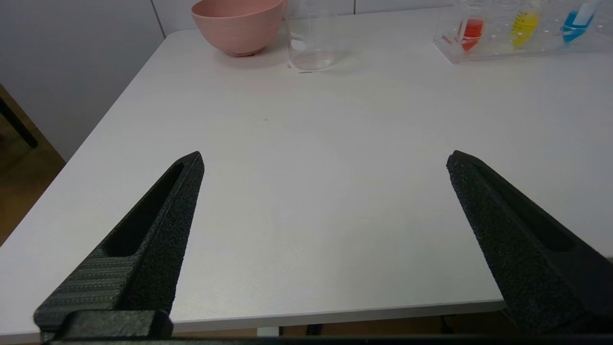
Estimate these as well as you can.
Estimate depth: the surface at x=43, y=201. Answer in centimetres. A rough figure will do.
31 centimetres from the camera.

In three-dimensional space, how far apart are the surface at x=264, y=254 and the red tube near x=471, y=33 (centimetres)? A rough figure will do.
Roughly 42 centimetres in a straight line.

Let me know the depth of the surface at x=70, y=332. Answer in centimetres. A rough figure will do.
I'd say 6 centimetres.

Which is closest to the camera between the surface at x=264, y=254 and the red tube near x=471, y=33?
I'd say the surface at x=264, y=254.

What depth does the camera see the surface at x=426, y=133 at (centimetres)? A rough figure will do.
33 centimetres from the camera.

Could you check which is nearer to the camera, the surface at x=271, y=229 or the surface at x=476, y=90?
Should be the surface at x=271, y=229.

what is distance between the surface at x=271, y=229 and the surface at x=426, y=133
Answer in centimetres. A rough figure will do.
20 centimetres or so.

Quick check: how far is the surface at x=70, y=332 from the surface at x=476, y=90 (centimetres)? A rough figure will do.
43 centimetres

